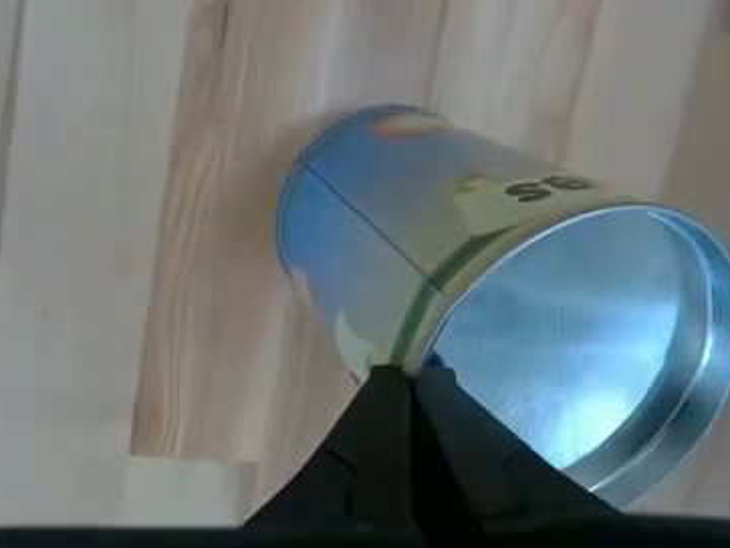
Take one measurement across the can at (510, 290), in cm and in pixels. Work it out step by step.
Physical size: about 12.3 cm
Edges: (288, 181), (725, 396)
Apparent size = sqrt((725 - 288)^2 + (396 - 181)^2) = 487 px
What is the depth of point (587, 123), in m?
0.223
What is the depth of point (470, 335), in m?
0.133
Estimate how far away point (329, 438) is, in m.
0.077
